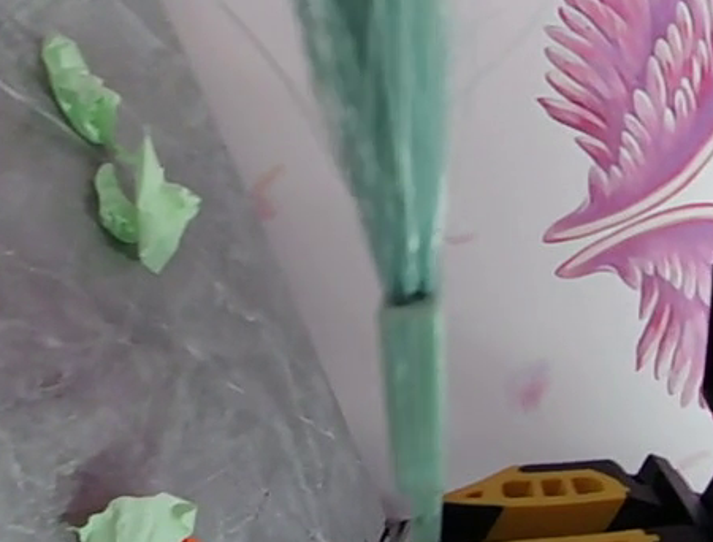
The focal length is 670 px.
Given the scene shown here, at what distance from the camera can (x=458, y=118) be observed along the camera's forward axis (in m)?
0.616

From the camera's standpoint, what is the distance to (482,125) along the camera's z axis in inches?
24.14

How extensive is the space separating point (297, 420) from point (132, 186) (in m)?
0.230

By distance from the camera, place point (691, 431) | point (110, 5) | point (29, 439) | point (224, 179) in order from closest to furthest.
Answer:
point (29, 439), point (110, 5), point (224, 179), point (691, 431)

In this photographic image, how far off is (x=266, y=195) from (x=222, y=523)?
0.365 metres

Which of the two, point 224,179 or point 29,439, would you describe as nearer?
point 29,439

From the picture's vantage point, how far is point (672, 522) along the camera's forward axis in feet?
0.618

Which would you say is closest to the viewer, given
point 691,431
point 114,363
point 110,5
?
point 114,363

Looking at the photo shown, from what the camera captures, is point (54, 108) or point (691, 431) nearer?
point (54, 108)

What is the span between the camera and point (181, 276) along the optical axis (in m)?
0.456

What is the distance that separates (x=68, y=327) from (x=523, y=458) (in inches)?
19.39

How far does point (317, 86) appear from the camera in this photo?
63.9 centimetres

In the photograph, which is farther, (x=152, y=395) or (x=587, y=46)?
(x=587, y=46)

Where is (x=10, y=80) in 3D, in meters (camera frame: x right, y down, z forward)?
(-0.207, -0.118, 0.354)

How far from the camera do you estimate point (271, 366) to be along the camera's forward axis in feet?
1.730

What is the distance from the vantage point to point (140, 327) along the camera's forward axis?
39.3cm

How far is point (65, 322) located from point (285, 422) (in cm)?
22.5

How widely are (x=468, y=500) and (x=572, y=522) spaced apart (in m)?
0.036

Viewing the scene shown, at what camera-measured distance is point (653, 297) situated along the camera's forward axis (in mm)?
601

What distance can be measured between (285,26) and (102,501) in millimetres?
492

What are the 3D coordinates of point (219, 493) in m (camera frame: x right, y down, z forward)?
(-0.084, 0.143, 0.405)

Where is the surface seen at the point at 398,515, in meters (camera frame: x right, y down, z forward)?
(0.051, 0.257, 0.671)

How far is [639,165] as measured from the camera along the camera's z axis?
0.583 m
